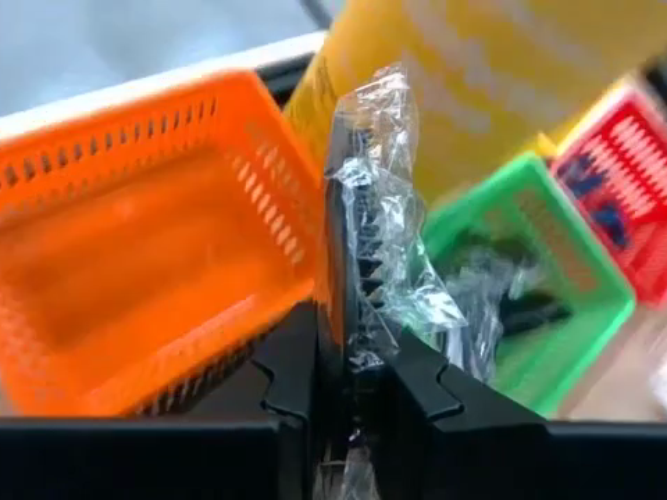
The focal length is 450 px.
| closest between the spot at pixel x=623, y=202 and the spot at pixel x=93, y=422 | the spot at pixel x=93, y=422 |
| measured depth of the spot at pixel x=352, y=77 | 0.185 metres |
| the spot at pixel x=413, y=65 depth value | 0.167 metres |
